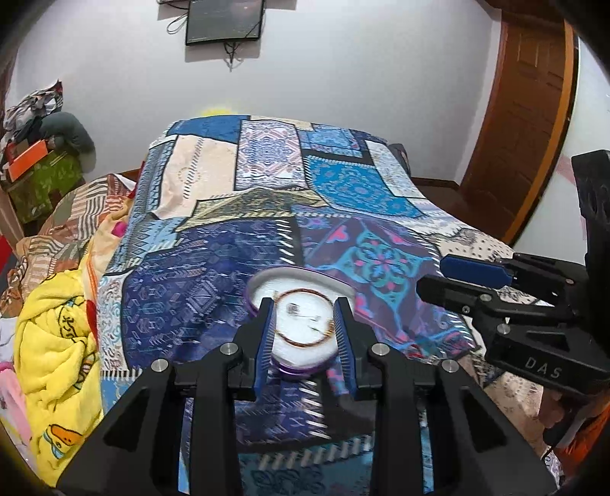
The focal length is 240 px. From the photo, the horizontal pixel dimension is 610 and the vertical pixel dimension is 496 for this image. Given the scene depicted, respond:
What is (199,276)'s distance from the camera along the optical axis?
0.217 meters

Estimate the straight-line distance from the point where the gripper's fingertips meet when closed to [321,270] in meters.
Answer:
0.126

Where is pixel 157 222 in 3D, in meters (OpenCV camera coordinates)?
(-0.231, -0.037, 0.311)

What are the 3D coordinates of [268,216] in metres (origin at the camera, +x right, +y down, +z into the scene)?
(-0.048, -0.037, 0.298)

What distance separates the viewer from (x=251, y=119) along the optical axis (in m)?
0.647

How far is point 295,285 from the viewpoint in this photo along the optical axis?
0.719 ft

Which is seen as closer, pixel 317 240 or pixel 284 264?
pixel 284 264

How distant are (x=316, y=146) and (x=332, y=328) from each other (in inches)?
22.32

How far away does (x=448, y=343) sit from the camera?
219 mm

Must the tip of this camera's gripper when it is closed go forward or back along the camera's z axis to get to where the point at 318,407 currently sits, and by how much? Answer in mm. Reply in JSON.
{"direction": "forward", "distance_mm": 25}

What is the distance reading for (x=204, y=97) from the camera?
103.7 cm

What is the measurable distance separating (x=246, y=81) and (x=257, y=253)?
1.248 metres

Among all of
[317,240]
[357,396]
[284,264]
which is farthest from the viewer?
[317,240]

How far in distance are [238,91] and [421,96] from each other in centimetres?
125.8

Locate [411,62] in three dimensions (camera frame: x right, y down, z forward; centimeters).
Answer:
(71.5, -123.6, 109.9)

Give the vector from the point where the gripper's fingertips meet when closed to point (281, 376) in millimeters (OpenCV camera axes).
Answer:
(-20, 74, 43)

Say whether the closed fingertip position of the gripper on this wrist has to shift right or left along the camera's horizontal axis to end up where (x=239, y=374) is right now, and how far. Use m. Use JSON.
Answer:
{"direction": "left", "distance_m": 0.023}

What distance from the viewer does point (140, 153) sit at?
1.109 metres

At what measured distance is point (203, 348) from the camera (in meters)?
0.179

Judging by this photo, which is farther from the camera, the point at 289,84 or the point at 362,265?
the point at 289,84

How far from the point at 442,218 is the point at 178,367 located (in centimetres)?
53.6

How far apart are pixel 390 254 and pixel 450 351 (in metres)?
0.143

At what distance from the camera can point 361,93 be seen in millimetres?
1235

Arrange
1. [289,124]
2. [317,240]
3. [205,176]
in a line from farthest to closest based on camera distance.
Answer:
[289,124] → [205,176] → [317,240]

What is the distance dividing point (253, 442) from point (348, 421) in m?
0.076

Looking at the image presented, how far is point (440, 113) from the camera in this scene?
1408 millimetres

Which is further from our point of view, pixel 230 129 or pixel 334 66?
pixel 334 66
